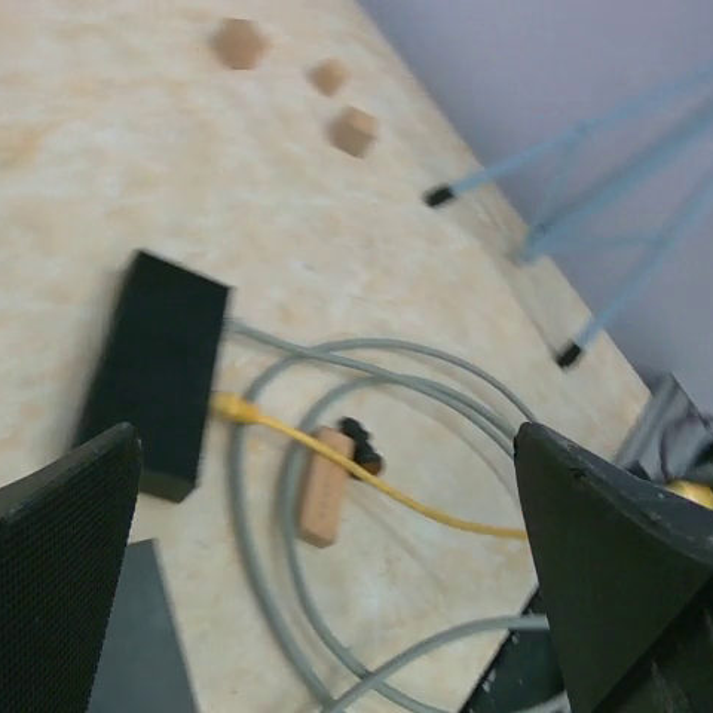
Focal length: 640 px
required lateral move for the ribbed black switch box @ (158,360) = left
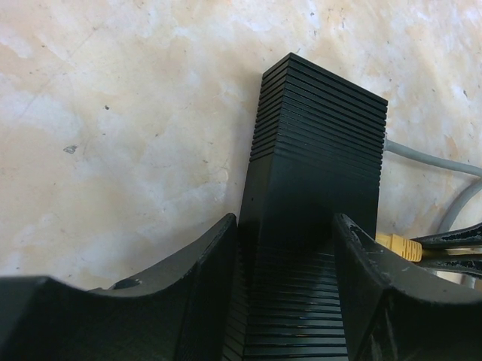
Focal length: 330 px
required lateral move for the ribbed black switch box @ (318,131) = right
